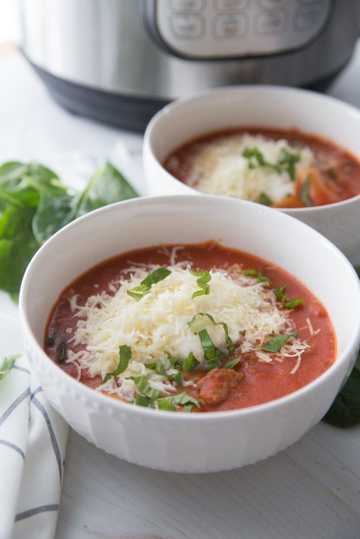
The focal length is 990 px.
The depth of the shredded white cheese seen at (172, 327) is 0.431 m.
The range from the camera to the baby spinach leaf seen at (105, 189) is 0.556 m.
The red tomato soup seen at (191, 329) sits 0.434 m from the camera.
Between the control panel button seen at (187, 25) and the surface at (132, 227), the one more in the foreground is the surface at (132, 227).
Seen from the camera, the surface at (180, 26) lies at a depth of 0.569 m.
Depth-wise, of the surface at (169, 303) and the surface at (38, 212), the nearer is the surface at (169, 303).
